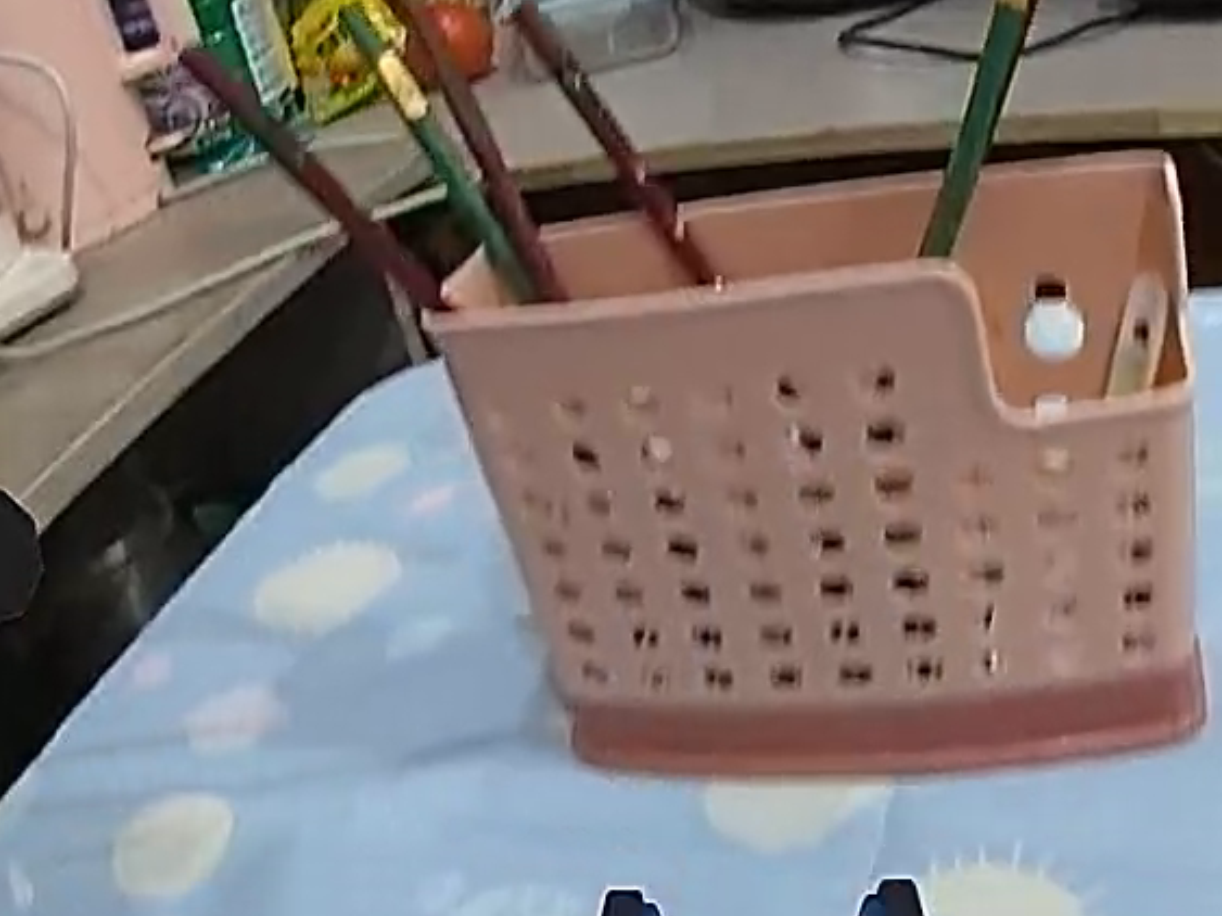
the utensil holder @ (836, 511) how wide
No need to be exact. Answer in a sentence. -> It measures about 18 centimeters.
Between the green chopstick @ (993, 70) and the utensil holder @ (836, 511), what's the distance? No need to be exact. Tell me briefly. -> Estimated: 11 centimeters.
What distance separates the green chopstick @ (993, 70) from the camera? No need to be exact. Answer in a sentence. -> I'd say 30 centimeters.
